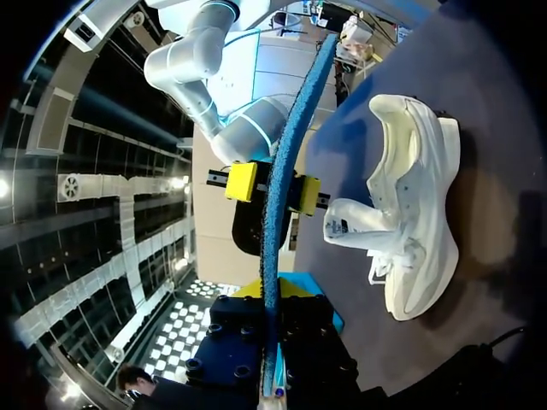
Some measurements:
> What's the depth to the insole @ (275, 222) (meters)?
0.07 m
> How much distance separates the camera from pixel (186, 176) (meters)?
6.86 m
> Can you tell how much farther the camera is from pixel (338, 72) than from pixel (243, 74) (meters)?
0.49 m
> Identify whichever of pixel (149, 94) and pixel (140, 276) lies farther from the camera.
pixel (140, 276)
